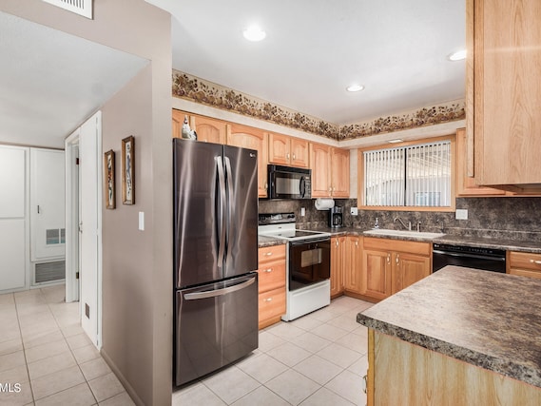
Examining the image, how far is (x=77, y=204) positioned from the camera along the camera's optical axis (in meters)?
3.75

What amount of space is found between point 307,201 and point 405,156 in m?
1.49

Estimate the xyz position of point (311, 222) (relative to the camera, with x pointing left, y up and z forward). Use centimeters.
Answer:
(-61, -30, 436)

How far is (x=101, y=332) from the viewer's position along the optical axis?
8.29 ft

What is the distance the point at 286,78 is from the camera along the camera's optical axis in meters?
2.79

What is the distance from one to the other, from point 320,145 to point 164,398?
340 cm

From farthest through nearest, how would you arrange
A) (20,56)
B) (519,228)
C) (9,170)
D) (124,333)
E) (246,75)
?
(9,170) > (519,228) > (246,75) > (124,333) > (20,56)

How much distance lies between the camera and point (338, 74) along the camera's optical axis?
107 inches

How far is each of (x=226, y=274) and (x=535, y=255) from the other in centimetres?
271

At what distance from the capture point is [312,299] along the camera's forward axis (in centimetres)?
340

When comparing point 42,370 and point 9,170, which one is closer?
point 42,370

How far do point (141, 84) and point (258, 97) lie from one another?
5.57 ft

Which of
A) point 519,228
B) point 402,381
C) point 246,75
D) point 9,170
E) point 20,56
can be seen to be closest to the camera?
point 402,381

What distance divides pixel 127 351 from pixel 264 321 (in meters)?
1.35

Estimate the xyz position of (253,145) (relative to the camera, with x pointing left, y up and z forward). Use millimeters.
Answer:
(197, 645, 3186)

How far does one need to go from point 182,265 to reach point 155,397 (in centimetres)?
81

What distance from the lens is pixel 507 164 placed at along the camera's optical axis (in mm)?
731

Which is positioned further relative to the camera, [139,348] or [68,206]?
[68,206]

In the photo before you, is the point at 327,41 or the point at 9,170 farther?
the point at 9,170

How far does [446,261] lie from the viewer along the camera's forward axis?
3.13 metres

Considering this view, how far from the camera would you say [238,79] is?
280 cm

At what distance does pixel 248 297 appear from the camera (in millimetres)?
2441

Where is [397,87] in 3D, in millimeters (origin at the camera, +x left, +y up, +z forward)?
(-1324, 1211, 3055)
